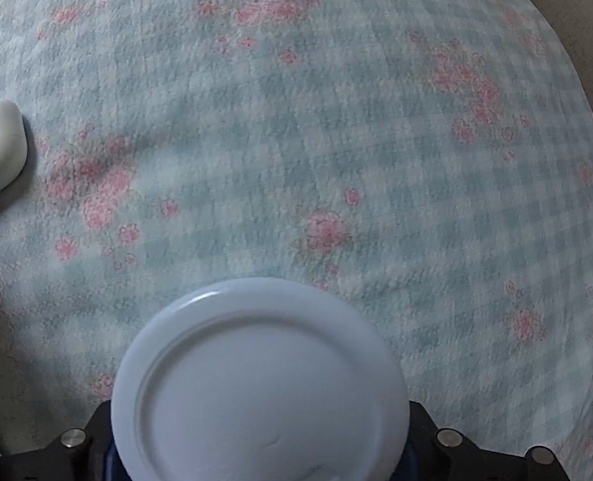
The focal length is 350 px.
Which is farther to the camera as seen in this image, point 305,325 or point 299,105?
point 299,105

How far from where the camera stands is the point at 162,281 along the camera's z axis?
116 millimetres

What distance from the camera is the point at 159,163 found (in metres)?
0.119

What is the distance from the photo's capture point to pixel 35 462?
0.053m

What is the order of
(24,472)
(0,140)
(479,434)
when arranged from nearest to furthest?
(24,472), (0,140), (479,434)

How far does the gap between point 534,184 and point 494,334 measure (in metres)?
0.075

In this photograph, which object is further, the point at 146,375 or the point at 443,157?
the point at 443,157

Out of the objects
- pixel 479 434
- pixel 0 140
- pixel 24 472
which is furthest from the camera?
pixel 479 434

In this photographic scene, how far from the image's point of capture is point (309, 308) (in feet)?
0.228

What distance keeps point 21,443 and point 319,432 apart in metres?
0.145

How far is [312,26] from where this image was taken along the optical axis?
0.421ft

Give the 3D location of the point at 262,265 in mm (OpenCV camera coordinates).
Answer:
(-12, 9, 120)

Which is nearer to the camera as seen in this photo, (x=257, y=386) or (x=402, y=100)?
(x=257, y=386)

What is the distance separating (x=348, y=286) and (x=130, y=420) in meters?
0.085

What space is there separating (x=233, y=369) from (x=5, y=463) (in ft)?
0.218

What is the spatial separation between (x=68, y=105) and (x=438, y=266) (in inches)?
6.47

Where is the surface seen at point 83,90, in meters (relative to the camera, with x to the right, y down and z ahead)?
(-0.087, -0.067, 0.117)

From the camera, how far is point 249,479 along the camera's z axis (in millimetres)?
64

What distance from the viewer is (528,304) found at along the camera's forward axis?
13.1 cm

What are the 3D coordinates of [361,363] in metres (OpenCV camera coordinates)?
(0.014, 0.026, 0.070)

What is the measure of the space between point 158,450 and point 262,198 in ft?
0.285

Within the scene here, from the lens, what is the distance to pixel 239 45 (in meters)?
0.125

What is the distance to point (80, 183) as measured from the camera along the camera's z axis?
0.380ft
